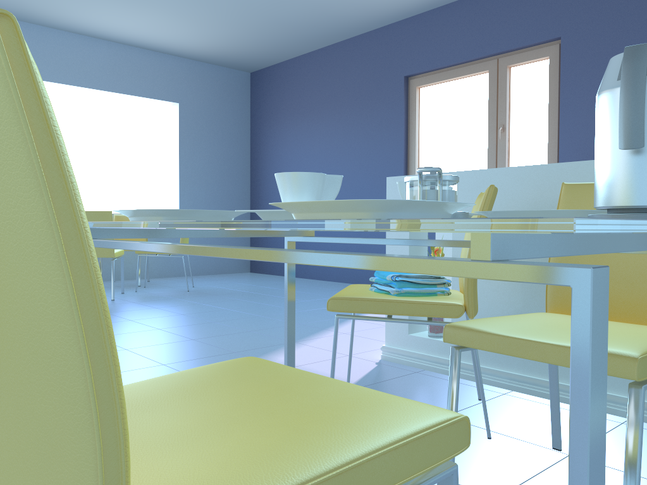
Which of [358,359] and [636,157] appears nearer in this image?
[636,157]

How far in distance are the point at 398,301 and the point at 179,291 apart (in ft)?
12.3

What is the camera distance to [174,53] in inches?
245

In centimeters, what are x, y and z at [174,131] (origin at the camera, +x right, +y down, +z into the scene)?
(-172, -128, 646)

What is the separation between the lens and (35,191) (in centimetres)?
32

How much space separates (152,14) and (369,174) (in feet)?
8.14

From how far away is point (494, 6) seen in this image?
448 centimetres

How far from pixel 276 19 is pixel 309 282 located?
102 inches

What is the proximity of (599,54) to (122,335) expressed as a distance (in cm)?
360

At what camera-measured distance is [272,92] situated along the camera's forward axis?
21.9 ft

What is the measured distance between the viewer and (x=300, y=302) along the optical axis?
430 cm

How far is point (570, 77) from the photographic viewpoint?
4043mm

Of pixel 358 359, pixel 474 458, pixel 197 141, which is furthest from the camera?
pixel 197 141

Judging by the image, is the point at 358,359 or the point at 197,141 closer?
the point at 358,359

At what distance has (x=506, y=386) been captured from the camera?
79.4 inches

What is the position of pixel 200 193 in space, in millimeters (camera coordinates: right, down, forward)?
(-1447, -571, 6581)

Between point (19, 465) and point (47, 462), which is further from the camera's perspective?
point (19, 465)

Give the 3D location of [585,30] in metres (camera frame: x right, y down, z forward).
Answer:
(1.85, -1.49, 3.95)

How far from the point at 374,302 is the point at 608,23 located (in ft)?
10.9

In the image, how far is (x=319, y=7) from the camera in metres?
4.90

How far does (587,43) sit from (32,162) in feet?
14.3

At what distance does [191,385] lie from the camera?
2.35ft

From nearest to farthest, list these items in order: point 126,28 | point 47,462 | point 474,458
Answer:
point 47,462 → point 474,458 → point 126,28
